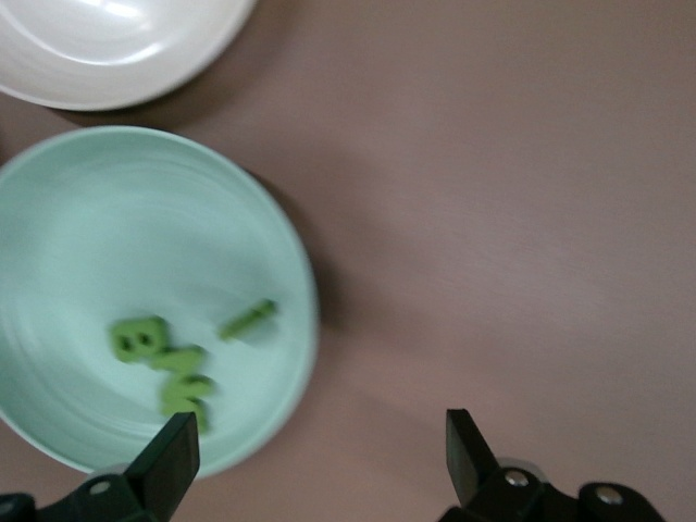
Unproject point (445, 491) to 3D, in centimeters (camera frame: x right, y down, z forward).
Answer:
(6.1, 14.6, 26.7)

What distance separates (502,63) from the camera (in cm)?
23.0

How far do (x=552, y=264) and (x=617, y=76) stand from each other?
0.109 meters

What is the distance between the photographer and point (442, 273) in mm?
247

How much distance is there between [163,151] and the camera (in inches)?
8.74

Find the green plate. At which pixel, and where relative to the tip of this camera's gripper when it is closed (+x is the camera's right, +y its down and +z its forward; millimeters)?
(65, 208), offset (-151, -91, 73)

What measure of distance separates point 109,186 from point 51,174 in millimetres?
28

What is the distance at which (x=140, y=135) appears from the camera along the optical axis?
0.214 meters

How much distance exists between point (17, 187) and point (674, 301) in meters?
0.375

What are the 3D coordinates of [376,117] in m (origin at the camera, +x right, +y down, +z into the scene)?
(0.015, -0.081, 0.235)

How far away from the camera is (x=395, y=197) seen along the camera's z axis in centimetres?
24.1

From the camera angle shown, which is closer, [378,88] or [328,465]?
[378,88]

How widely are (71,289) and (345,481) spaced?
0.673ft

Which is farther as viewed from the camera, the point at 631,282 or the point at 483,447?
the point at 631,282

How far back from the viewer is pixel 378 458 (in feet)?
0.868

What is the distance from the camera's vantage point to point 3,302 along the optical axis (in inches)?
9.44

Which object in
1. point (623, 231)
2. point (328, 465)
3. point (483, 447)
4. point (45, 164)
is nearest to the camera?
point (483, 447)

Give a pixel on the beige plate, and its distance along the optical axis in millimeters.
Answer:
(110, 49), 226 millimeters

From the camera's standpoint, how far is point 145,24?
22.5 cm

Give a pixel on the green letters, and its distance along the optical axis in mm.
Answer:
(169,364), 247 mm
